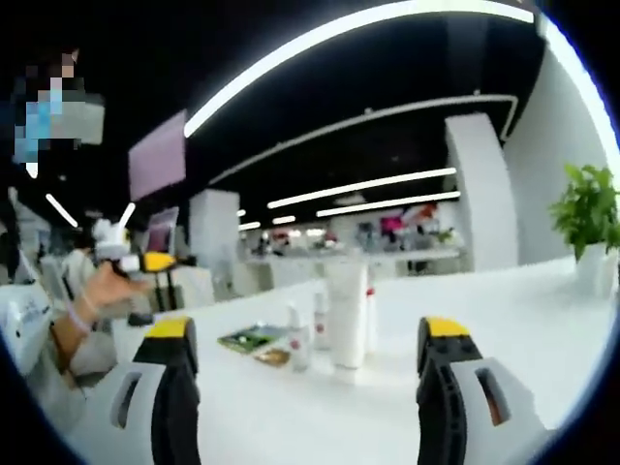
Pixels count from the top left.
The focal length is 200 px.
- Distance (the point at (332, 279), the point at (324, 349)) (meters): 0.20
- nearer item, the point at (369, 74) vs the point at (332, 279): point at (332, 279)
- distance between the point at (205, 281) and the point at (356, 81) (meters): 3.02
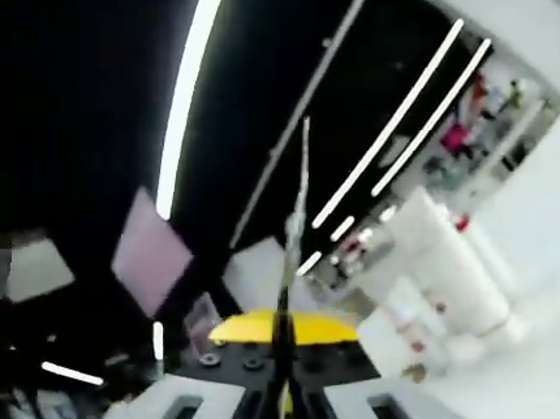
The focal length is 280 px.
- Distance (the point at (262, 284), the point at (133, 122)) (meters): 3.26
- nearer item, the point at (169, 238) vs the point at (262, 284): point at (169, 238)
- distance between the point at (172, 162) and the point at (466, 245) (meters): 2.36
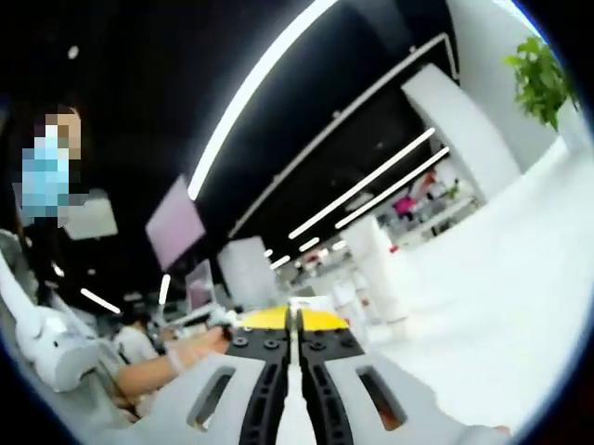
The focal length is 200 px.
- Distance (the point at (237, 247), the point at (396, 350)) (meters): 4.69
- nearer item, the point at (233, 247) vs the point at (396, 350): point at (396, 350)
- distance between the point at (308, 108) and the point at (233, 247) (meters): 3.51
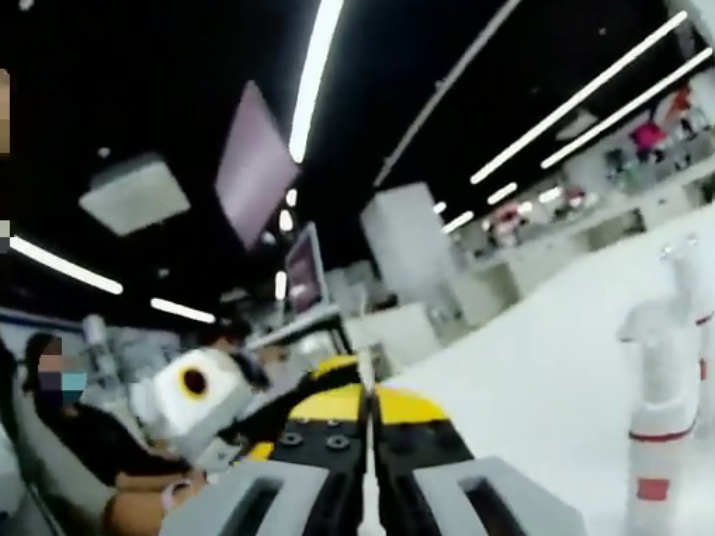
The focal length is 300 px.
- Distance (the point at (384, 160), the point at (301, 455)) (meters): 4.40
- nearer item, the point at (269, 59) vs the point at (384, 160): point at (269, 59)
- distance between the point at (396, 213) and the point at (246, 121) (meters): 3.74
